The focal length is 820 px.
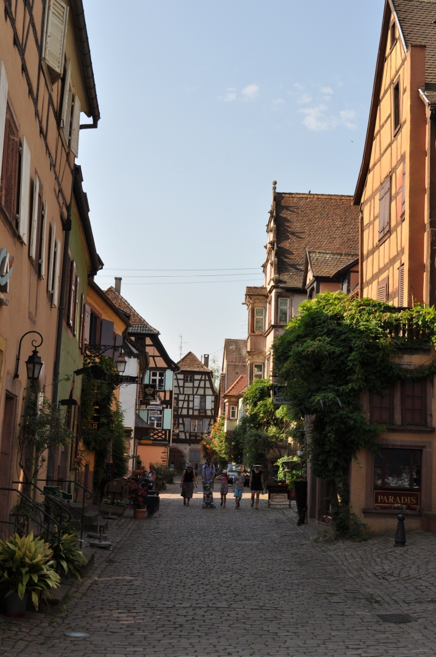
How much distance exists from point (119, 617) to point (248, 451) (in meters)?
34.6

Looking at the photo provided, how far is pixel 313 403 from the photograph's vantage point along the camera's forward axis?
19.3 meters

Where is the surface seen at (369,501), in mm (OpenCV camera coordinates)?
(3543, 4057, 19210)

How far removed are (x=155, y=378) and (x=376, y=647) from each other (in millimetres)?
51828

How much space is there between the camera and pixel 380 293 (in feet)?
82.7

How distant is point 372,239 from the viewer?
26.4m

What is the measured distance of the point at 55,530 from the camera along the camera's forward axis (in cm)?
1348

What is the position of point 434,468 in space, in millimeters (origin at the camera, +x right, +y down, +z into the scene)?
(5090, 3286, 19289)

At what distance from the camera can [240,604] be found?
35.5 feet

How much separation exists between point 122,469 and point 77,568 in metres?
17.4

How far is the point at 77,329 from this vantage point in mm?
20919

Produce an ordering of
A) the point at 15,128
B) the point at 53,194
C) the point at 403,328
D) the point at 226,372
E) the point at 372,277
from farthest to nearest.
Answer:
the point at 226,372, the point at 372,277, the point at 403,328, the point at 53,194, the point at 15,128

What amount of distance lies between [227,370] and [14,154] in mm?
69690

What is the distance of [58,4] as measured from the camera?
42.2 ft

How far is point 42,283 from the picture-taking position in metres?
13.6

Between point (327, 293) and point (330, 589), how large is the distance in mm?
9580

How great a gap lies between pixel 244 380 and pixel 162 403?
13.3m

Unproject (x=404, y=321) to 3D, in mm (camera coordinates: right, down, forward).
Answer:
(4466, -168, 19628)

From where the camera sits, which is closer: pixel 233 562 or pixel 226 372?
pixel 233 562

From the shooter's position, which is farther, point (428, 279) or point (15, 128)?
point (428, 279)

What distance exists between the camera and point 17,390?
11421 millimetres

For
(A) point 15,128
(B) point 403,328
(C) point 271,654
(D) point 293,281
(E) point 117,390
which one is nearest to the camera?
(C) point 271,654
